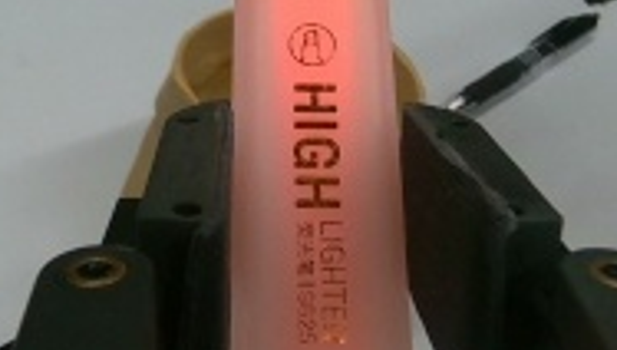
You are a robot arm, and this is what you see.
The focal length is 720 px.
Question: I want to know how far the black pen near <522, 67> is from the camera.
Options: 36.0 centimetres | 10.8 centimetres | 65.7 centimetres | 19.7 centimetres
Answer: 36.0 centimetres

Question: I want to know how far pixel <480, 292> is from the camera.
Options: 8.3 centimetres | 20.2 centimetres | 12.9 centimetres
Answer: 8.3 centimetres

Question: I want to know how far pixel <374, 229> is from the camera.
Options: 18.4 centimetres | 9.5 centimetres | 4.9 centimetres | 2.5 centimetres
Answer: 9.5 centimetres

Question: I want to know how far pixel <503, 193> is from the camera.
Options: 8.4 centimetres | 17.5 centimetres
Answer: 8.4 centimetres

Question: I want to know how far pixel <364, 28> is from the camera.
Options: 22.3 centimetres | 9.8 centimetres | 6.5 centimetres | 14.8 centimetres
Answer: 9.8 centimetres

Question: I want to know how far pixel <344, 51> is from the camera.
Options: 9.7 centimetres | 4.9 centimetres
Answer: 9.7 centimetres

